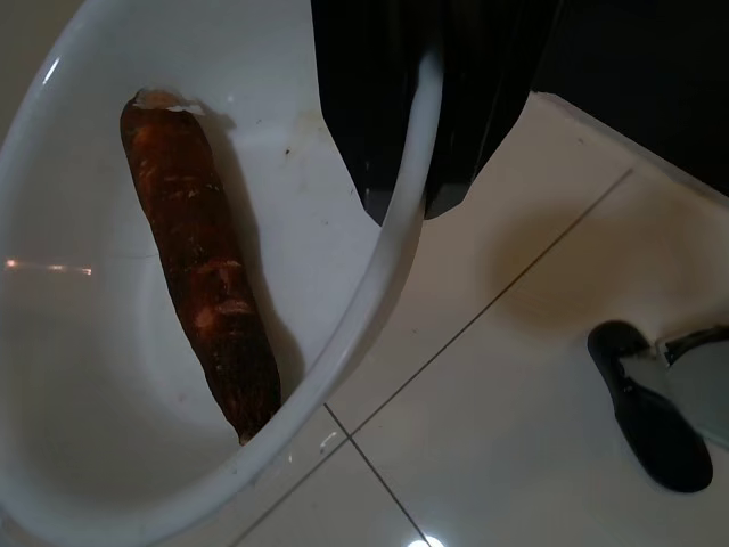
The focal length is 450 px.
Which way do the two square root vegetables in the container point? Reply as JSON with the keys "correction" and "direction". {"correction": "There is only one root vegetable, and it is long and tapered, not square.", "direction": "It slants from the upper left to the lower right."}
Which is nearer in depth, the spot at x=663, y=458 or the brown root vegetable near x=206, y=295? brown root vegetable near x=206, y=295
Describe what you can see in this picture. A long root vegetable with rough brown skin lies in a big white basin on the left. Dark gripper fingers reach in from the top, close to the basin's rim. The floor is pale and tiled, and part of an object with a dark foot shows at the right edge.
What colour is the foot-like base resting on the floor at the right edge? It is black.
